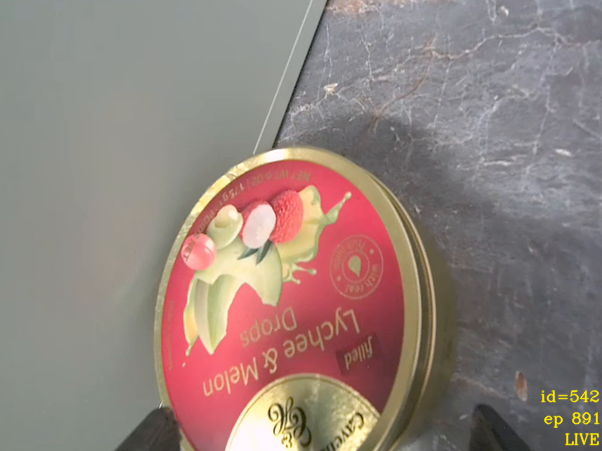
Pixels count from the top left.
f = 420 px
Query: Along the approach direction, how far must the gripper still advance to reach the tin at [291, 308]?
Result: 3.5 centimetres
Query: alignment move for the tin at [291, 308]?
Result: 0.8 centimetres left; 0.5 centimetres up
